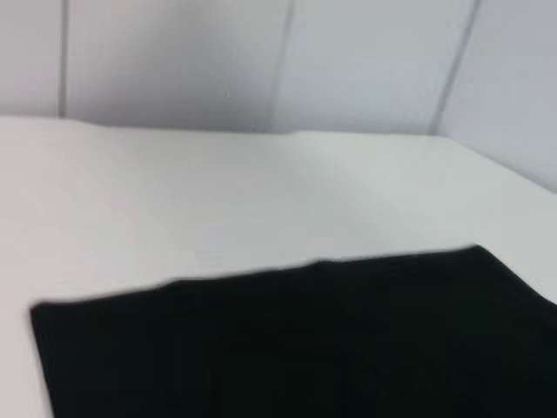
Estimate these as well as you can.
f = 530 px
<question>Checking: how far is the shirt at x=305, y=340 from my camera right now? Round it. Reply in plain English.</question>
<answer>Roughly 17 inches from the viewpoint.</answer>
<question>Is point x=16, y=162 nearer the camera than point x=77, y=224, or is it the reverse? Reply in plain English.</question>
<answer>Point x=77, y=224, I think.</answer>
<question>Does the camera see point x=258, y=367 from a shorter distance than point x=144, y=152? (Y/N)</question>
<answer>Y.</answer>
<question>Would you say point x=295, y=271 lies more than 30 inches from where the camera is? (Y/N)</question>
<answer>N.</answer>
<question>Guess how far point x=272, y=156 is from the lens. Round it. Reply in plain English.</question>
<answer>Depth: 31 inches.</answer>
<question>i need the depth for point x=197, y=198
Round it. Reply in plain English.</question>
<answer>24 inches from the camera.</answer>
